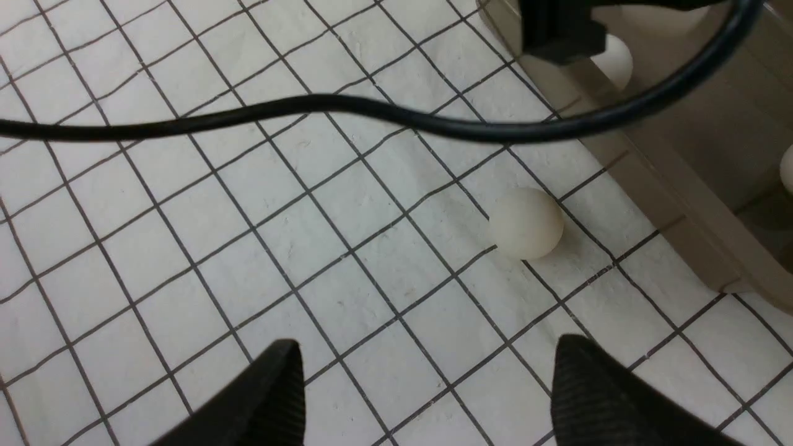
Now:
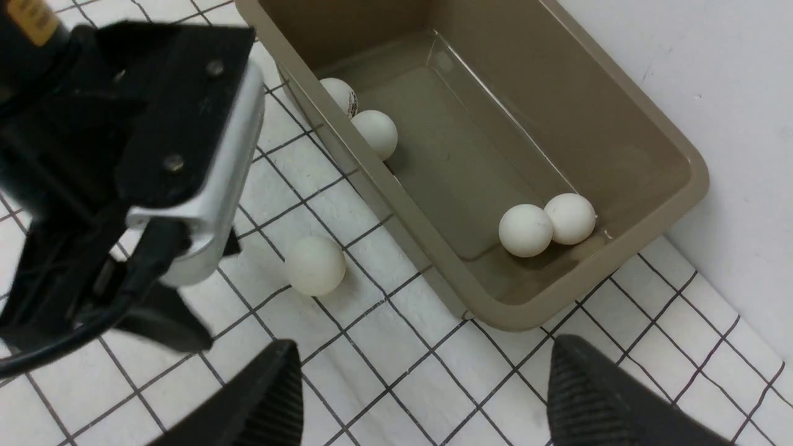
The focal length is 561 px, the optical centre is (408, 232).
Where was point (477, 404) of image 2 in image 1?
[743, 402]
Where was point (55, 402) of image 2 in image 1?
hidden
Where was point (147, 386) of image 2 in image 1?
[348, 355]
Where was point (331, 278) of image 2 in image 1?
[547, 239]
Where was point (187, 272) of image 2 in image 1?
moved
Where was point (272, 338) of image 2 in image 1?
[478, 307]
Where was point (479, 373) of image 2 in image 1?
[746, 363]
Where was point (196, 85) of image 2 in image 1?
moved
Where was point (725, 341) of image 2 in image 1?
out of view
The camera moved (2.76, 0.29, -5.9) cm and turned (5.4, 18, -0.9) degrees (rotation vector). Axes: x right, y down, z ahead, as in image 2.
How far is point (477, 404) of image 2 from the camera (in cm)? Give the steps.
Match in image 1: (743, 402)
Lens distortion: small
Corrected for the turn = (743, 402) rotated by (-5.4, -18, 0.9) degrees = (540, 441)
Parallax in x = 540 - 477 = 63 px
Pixels from centre = 540 - 408 = 132 px
Depth = (focal length * move right - pixels from centre * move ahead) / parallax = (561 * 2.76 - 132 * (-5.9)) / 63 = (1548.36 - (-778.8)) / 63 = 2327.16 / 63 = 36.9 cm
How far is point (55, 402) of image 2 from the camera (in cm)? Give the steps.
Match in image 1: hidden, so can't triangulate
Depth ≈ 31.7 cm
